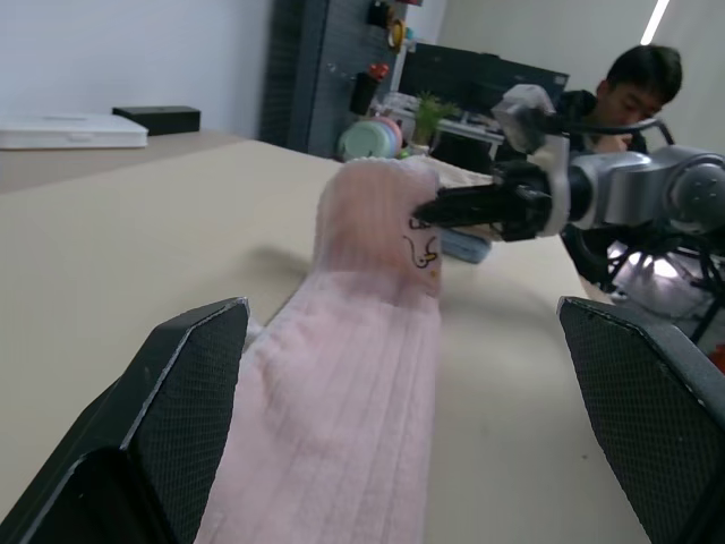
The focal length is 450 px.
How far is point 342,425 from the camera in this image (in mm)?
235

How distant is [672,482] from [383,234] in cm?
31.6

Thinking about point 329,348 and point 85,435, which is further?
point 329,348

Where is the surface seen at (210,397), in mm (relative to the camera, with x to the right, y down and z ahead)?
(-27, 22, 79)

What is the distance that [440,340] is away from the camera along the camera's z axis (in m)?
0.344

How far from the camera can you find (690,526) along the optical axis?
0.062 metres

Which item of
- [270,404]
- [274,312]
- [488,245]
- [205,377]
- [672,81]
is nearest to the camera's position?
[205,377]

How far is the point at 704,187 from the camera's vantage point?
0.347 metres

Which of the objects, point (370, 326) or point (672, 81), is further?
point (672, 81)

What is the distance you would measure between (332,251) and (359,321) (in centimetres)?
8.4

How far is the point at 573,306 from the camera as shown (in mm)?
93

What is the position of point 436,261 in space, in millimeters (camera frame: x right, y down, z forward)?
(61, -11, 373)

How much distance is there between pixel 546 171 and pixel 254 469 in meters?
0.299

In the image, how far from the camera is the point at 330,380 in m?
0.261

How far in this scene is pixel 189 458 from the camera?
0.070 meters

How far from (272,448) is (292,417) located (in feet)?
0.069

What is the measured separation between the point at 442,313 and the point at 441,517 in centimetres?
20.2

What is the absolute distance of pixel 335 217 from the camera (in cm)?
38.0

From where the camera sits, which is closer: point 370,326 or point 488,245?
point 370,326

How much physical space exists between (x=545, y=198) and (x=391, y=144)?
112.8 cm

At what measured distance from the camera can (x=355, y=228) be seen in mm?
377

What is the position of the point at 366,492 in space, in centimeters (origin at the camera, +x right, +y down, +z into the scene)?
(0.2, 10.1, 20.5)

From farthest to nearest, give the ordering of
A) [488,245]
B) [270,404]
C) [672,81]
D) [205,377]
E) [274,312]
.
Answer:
[672,81] → [488,245] → [274,312] → [270,404] → [205,377]
